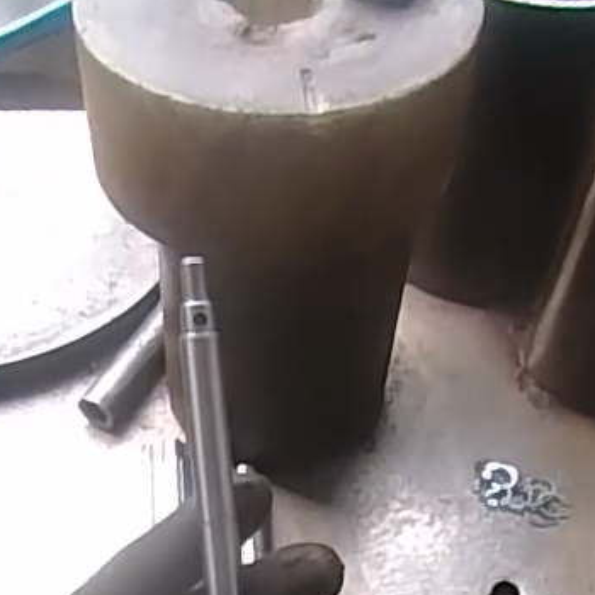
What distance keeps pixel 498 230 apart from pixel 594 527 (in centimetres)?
16.6

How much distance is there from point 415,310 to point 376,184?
0.215 meters

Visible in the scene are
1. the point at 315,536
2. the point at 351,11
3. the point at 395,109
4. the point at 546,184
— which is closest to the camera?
the point at 395,109

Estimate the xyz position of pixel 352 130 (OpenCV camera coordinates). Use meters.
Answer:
(0.018, -0.054, 0.321)

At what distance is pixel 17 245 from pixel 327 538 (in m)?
0.243

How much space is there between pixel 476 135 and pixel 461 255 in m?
0.070

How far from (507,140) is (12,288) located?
27.5 cm

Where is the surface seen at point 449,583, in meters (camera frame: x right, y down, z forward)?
(0.070, 0.131, 0.437)

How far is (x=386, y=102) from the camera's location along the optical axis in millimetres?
321

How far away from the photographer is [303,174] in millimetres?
333

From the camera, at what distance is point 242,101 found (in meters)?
0.314

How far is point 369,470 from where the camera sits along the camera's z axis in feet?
1.576

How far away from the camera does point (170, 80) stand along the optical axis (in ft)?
1.053

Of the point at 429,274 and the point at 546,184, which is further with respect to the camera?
the point at 429,274

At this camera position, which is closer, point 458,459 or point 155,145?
point 155,145

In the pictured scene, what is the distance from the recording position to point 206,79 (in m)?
0.321

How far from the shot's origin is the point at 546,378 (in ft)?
1.693

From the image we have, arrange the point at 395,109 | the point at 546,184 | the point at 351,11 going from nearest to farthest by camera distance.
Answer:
1. the point at 395,109
2. the point at 351,11
3. the point at 546,184

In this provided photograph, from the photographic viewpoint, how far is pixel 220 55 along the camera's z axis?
33.4 centimetres

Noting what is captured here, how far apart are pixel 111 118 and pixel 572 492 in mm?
285

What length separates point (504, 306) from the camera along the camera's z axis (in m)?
0.551

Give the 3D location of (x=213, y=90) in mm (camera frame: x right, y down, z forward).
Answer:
(-27, -66, 317)

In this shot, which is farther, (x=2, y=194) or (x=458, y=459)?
(x=2, y=194)
